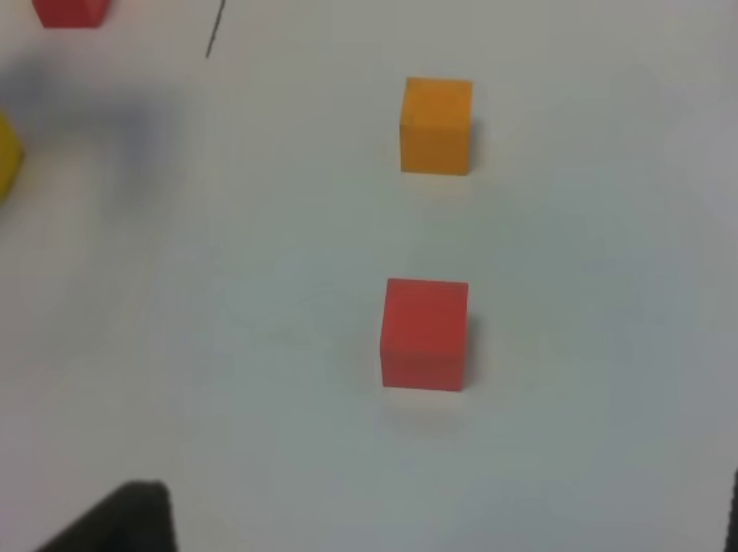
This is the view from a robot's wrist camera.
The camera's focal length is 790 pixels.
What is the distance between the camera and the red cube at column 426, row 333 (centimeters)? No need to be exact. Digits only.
37
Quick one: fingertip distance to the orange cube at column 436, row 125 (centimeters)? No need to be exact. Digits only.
36
